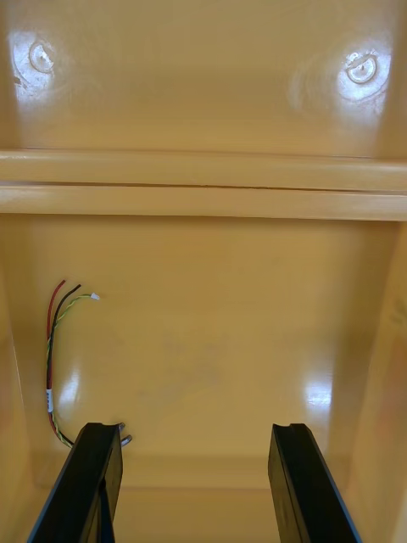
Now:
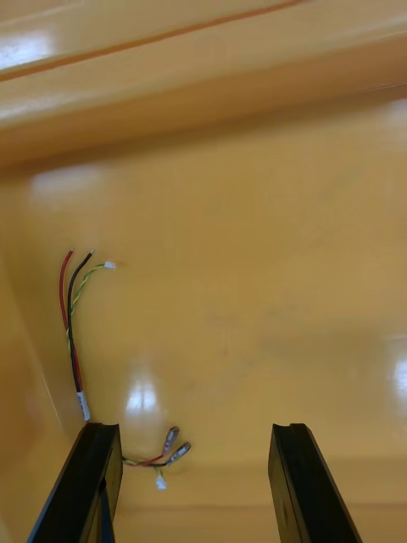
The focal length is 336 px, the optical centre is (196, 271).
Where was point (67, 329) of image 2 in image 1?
[49, 339]
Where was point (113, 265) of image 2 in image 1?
[97, 297]
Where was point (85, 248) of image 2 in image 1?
[76, 279]
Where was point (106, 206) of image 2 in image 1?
[100, 253]
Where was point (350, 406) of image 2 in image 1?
[253, 417]
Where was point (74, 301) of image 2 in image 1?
[59, 318]
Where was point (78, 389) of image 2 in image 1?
[48, 387]
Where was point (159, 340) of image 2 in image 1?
[122, 356]
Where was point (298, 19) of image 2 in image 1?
[252, 197]
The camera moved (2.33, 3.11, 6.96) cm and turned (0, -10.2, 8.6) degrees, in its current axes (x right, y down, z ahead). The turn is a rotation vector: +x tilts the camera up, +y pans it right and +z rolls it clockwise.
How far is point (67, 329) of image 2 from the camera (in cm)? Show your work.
In image 1: (49, 339)
Lens distortion: small
Corrected for the turn = (49, 339) rotated by (0, 10.2, -8.6) degrees = (126, 351)
Disparity in x = 126 - 67 = 59 px
Pixels from centre = 126 - 196 = -70 px
Depth = (focal length * move right - pixels from centre * move ahead) / disparity = (336 * 2.33 - (-70) * 6.96) / 59 = (782.88 - (-487.2)) / 59 = 1270.08 / 59 = 21.5 cm
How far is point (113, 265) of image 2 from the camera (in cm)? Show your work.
In image 1: (97, 297)
Lens distortion: small
Corrected for the turn = (97, 297) rotated by (0, 10.2, -8.6) degrees = (164, 306)
Disparity in x = 164 - 113 = 51 px
Pixels from centre = 164 - 196 = -32 px
Depth = (focal length * move right - pixels from centre * move ahead) / disparity = (336 * 2.33 - (-32) * 6.96) / 51 = (782.88 - (-222.72)) / 51 = 1005.6 / 51 = 19.7 cm
